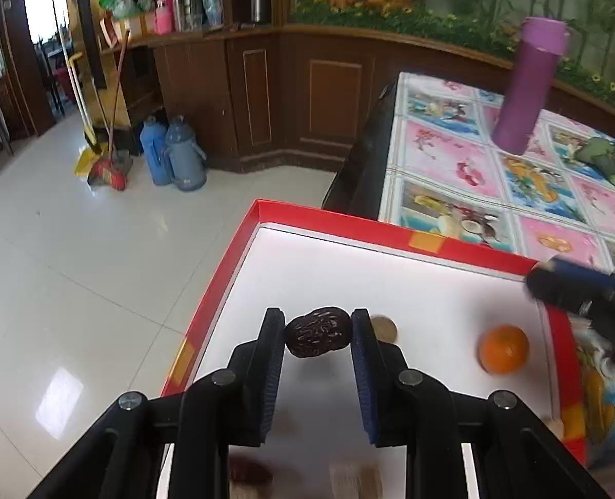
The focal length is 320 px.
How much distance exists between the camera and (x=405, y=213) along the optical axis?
28.2 centimetres

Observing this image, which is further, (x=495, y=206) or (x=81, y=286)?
(x=81, y=286)

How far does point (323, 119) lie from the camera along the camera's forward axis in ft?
4.56

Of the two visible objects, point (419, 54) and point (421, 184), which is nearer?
point (421, 184)

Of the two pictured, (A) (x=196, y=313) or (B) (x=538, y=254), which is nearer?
(A) (x=196, y=313)

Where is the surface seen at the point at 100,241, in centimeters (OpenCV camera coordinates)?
(-100.0, -3.0, 129.7)

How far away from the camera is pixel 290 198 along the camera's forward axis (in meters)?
1.47

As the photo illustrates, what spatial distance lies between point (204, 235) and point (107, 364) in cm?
67.4

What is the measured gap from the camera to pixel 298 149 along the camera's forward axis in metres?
1.55

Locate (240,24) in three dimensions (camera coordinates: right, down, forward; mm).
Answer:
(-314, -1017, 1150)

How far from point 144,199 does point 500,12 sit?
1896 millimetres

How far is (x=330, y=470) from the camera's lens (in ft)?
0.43

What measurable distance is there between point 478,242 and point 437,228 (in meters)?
0.04

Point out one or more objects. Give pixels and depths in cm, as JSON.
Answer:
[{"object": "red-rimmed white tray", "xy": [239, 268], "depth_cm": 22.5}, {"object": "purple flask", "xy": [529, 86], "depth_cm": 31.1}, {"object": "dark wrinkled date", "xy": [318, 332], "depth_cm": 11.7}]

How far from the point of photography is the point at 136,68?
1.44m

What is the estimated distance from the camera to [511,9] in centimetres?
80.1

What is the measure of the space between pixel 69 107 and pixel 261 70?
2904 mm

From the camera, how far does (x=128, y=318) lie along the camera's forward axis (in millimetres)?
1045
